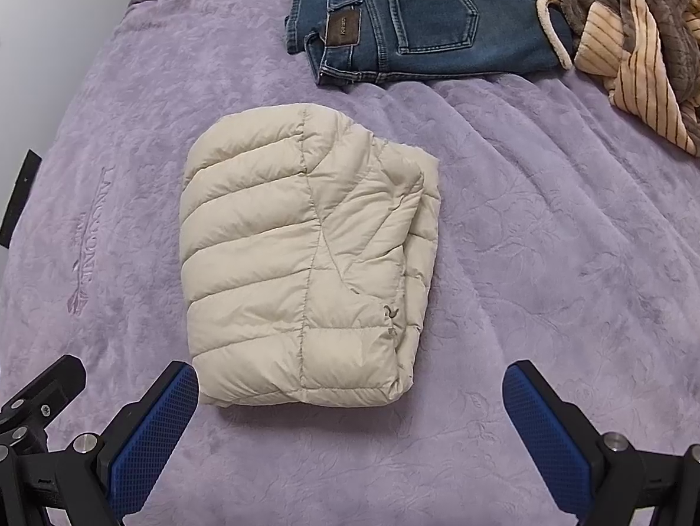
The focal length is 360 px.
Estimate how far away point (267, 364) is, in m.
0.25
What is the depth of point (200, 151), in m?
0.33
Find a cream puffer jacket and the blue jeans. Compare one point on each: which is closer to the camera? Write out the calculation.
Cream puffer jacket: at (307, 243), depth ~ 28.3 cm
Blue jeans: at (403, 25), depth ~ 38.1 cm
Depths: 28.3 < 38.1
Closer: cream puffer jacket
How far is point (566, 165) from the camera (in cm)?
34.1
